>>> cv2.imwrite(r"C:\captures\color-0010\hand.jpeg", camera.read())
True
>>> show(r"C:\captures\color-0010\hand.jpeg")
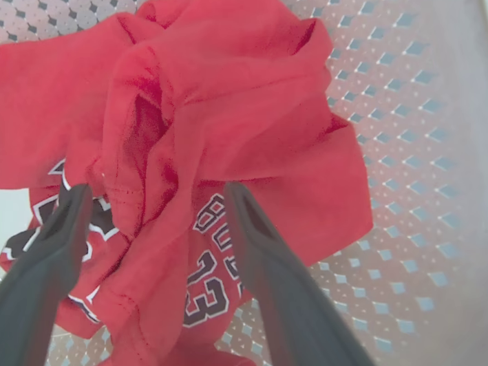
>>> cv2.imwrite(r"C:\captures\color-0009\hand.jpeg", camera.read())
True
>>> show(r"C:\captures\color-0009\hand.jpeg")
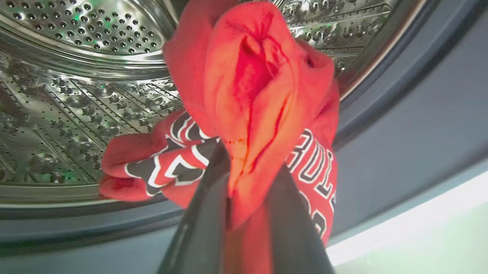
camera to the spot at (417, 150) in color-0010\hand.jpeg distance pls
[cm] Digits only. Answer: 19.7
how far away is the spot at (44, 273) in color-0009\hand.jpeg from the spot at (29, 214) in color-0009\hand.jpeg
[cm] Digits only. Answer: 4.0
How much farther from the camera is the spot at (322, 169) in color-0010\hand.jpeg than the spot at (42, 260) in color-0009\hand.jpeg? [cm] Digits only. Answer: 6.2
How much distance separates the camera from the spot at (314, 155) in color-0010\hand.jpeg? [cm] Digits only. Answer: 19.7
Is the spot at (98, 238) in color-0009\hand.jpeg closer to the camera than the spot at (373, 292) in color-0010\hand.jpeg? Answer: yes
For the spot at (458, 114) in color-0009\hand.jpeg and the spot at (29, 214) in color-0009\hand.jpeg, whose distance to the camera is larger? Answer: spot at (29, 214) in color-0009\hand.jpeg
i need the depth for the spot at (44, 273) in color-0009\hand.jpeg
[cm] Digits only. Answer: 13.2
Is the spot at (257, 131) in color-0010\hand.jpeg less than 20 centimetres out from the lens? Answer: yes
